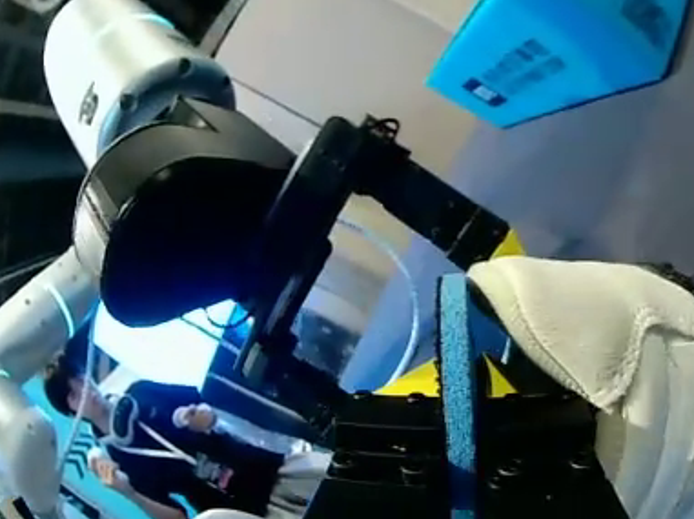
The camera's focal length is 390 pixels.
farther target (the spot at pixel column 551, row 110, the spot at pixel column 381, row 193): The spot at pixel column 551, row 110.
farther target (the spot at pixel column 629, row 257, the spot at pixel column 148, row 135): The spot at pixel column 629, row 257.
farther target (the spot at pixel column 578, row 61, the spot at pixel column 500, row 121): The spot at pixel column 500, row 121.
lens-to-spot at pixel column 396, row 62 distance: 1.546 meters.
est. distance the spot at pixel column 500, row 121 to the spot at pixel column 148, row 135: 0.507 meters.
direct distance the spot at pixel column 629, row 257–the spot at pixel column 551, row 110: 0.260 meters.
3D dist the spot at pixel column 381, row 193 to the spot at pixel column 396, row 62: 1.652 meters.
